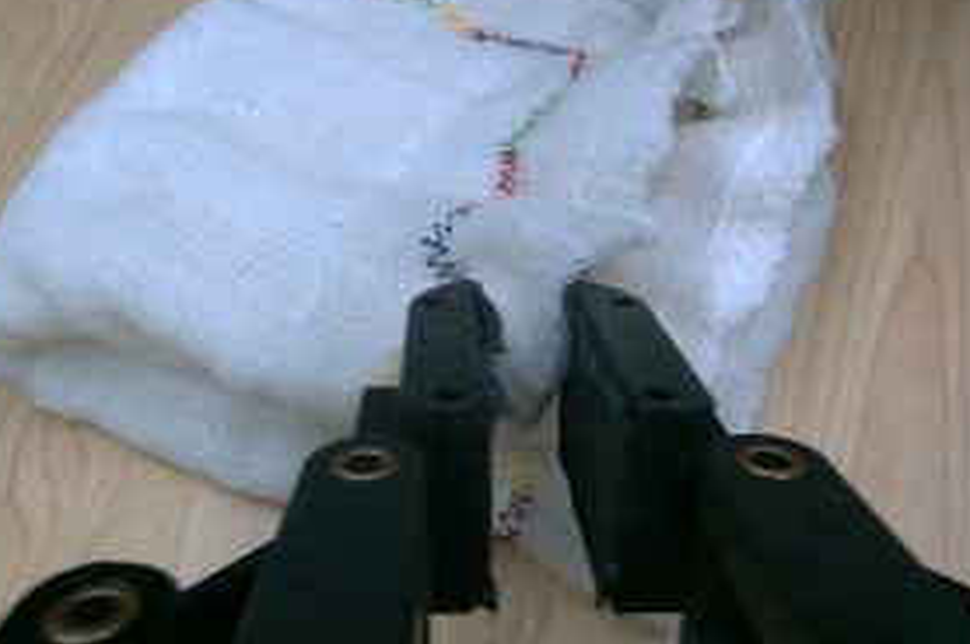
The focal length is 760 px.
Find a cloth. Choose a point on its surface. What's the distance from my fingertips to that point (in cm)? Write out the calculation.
Where the fingertips would meet: pixel (503, 335), depth ~ 10.8 cm
Cloth: pixel (523, 117), depth ~ 13.0 cm
Ahead = object depth - fingertip depth = 13.0 - 10.8 = 2.2 cm
Right of the fingertips ~ 0.4 cm
Down from the fingertips ~ -3.8 cm
Distance = sqrt(ahead**2 + right**2 + down**2) = sqrt(2.2**2 + 0.4**2 + (-3.8)**2) = 4.4 cm
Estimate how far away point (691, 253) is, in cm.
11.1
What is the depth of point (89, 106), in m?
0.143
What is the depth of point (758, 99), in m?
0.116
